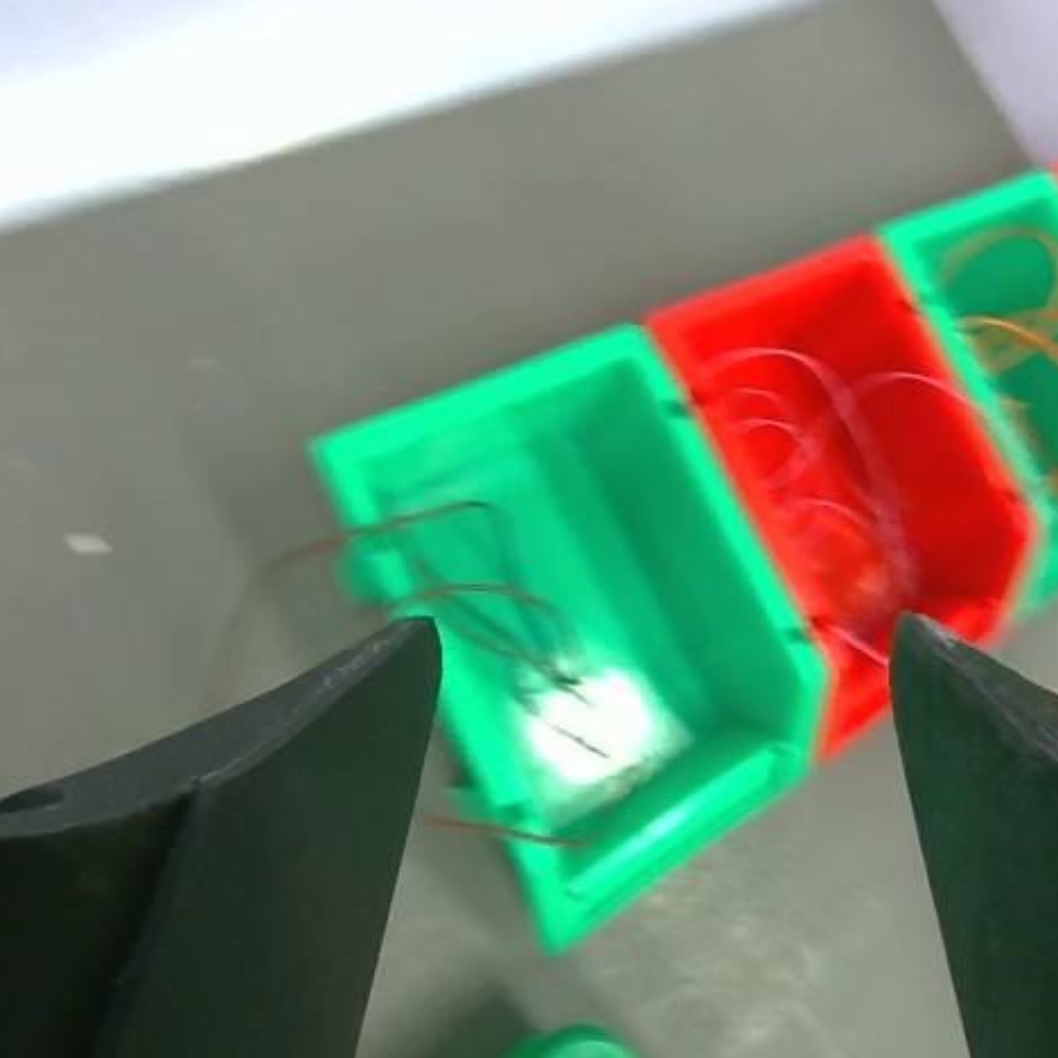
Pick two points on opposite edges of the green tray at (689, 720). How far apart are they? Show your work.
Actual size ~ 18.2 cm
Opposite edges: (468, 385), (700, 849)
Size in pixels = sqrt((700 - 468)**2 + (849 - 385)**2) = 519 px
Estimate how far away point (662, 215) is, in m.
0.424
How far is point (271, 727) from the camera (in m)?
0.095
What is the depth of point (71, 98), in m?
0.331
